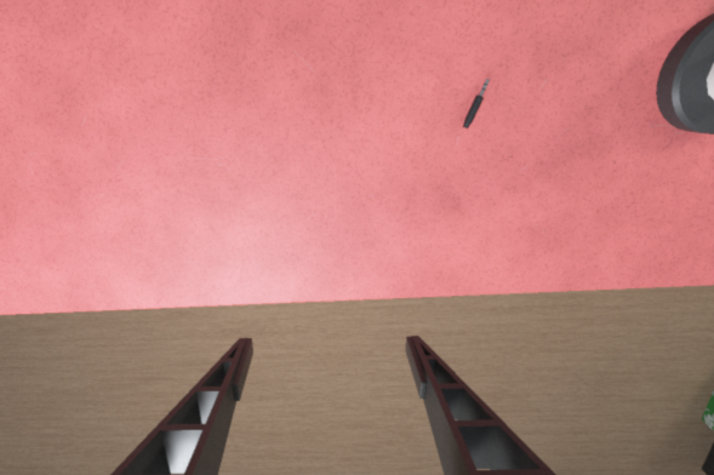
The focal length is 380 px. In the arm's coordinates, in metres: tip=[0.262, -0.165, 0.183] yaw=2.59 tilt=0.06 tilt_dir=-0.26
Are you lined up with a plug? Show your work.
Plug: pixel (475, 106)
Where the gripper would land: (339, 220)
Gap right in the picture ~ 0.113 m
Gap up in the picture ~ 0.103 m
Picture right, in the arm's axes = (cos(yaw), sin(yaw)) = (cos(2.59), sin(2.59)) = (-0.852, 0.524)
Picture up, in the arm's axes = (-sin(yaw), cos(yaw)) = (-0.524, -0.852)
Move = gap right * picture right + gap up * picture up = 0.113 * (-0.852, 0.524) + 0.103 * (-0.524, -0.852) = (-0.150, -0.029) m
Goal = tip + move = (0.262, -0.165) + (-0.150, -0.029) = (0.112, -0.194) m
Distance to move = sqrt((-0.150)**2 + (-0.029)**2) = 0.153 m
Lined up (within 0.02 m)? 0.153 >= 0.02, so no
